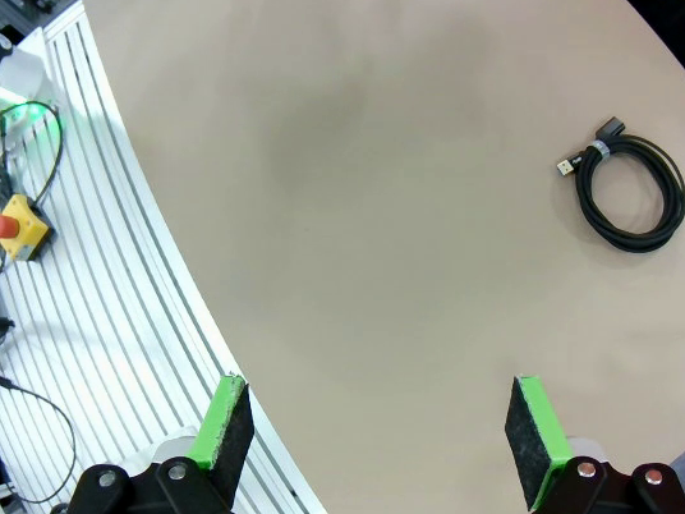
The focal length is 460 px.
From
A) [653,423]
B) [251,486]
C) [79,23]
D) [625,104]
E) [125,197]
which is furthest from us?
[79,23]

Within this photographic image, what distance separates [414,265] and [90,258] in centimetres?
49.5

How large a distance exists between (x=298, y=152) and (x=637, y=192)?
346mm

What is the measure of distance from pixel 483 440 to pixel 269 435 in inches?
11.25

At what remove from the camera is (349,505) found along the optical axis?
39.4 centimetres

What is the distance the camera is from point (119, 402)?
592 mm

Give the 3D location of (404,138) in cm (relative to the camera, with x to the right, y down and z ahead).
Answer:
(5.9, -11.5, 43.9)

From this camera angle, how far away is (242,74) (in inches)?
18.70

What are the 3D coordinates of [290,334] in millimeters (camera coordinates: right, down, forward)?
(-48, 72, 426)

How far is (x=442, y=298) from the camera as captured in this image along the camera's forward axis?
1.352 ft

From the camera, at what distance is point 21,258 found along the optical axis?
2.015 ft

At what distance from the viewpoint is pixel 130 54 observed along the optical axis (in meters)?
0.505

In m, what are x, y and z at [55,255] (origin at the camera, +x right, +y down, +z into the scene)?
(-0.458, -0.006, 0.644)

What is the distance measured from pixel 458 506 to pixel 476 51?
456mm

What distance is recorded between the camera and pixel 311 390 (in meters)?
0.416

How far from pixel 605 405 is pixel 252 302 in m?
0.353

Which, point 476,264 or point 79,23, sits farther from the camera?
point 79,23

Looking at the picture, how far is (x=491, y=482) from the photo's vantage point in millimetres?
380

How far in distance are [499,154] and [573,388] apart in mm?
235

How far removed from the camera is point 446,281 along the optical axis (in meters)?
0.414

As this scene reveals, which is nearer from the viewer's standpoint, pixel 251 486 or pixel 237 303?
pixel 237 303

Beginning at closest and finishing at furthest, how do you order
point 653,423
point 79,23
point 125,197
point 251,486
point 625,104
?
point 653,423 → point 625,104 → point 251,486 → point 125,197 → point 79,23
